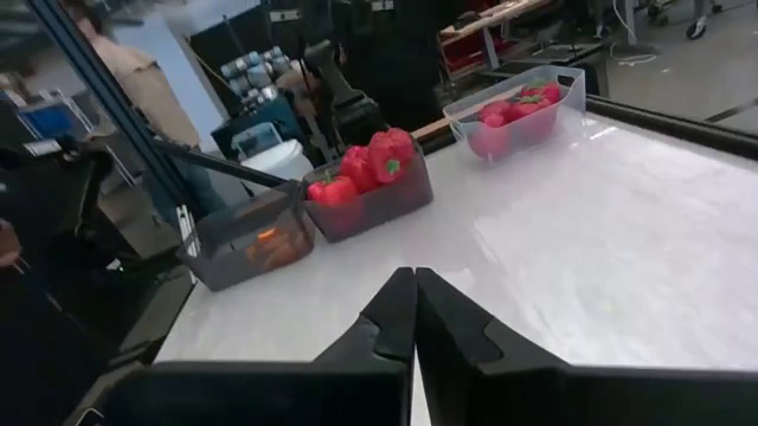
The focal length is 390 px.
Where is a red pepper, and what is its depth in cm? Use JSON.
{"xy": [357, 169], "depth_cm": 57.1}
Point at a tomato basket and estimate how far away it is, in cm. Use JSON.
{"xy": [490, 143], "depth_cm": 57.9}
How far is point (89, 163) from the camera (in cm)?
76.4
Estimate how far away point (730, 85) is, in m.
2.231
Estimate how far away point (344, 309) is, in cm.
43.7
